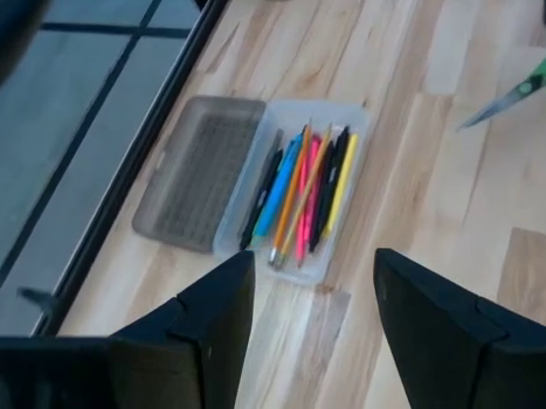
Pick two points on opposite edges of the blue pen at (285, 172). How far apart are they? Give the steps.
Real size ≈ 13.5 cm
Edge pixels: (259, 237), (300, 136)
Apparent size = √((300 - 259)² + (237 - 136)²) = 109 px
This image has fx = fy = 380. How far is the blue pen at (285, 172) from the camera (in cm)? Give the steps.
Distance = focal length × real size / apparent size = 380 × 13.5 / 109 = 47.1 cm
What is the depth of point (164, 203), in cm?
52.3
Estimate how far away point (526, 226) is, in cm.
37.3
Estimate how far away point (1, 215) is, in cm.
199.1
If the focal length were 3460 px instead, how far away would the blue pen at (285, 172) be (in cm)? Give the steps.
Distance = focal length × real size / apparent size = 3460 × 13.5 / 109 = 428.5 cm
